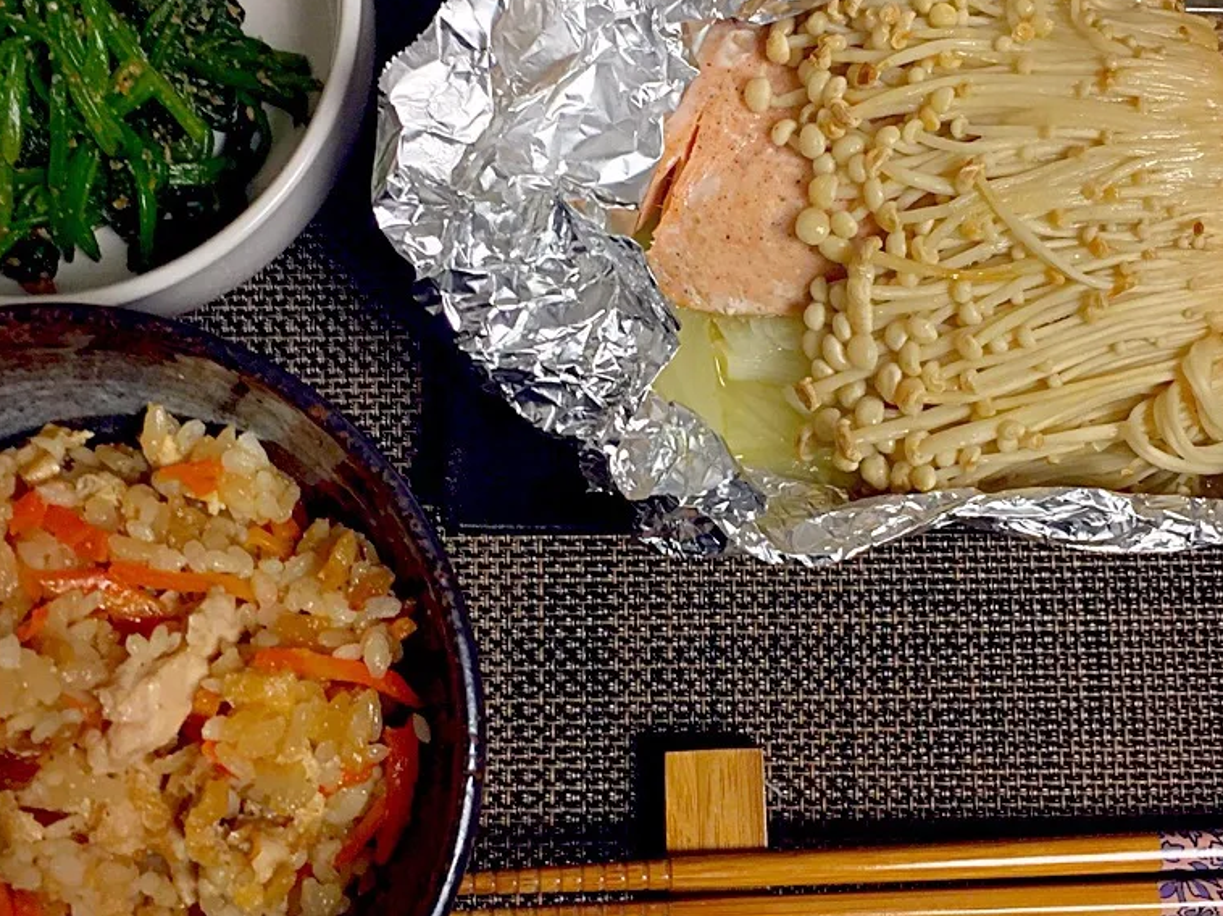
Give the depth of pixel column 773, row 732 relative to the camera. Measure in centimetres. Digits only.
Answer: 38.4
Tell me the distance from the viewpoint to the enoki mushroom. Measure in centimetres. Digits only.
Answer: 36.3
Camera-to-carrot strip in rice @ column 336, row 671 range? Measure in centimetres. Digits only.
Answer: 31.8
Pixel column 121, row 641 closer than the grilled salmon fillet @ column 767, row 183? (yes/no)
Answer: yes
